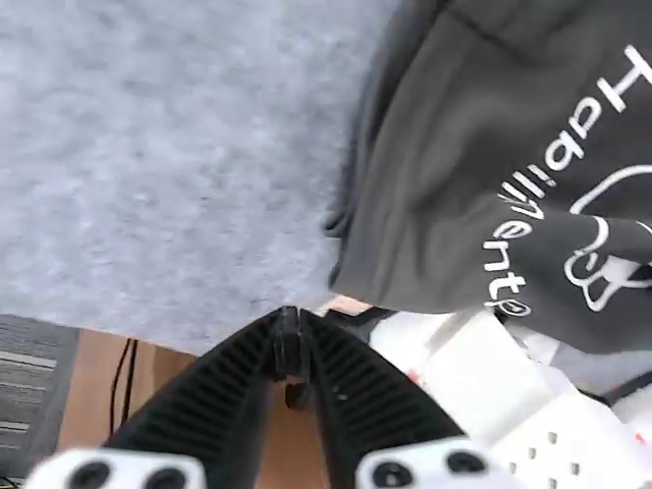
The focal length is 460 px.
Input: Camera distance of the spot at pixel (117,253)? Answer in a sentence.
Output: The depth is 16.3 centimeters.
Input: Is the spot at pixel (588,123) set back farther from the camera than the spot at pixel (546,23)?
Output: Yes
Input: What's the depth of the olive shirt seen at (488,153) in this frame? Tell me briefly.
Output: Maybe 17.4 centimeters.
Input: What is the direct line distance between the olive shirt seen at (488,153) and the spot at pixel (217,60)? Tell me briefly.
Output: About 10.3 centimeters apart.
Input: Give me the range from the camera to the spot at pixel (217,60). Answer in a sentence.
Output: I'd estimate 13.4 centimeters.
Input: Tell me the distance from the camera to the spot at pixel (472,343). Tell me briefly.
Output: 22.4 centimeters from the camera.
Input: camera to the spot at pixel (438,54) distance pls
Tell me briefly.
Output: Estimated at 14.9 centimeters.
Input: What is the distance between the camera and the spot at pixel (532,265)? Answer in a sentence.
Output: I'd estimate 21.4 centimeters.
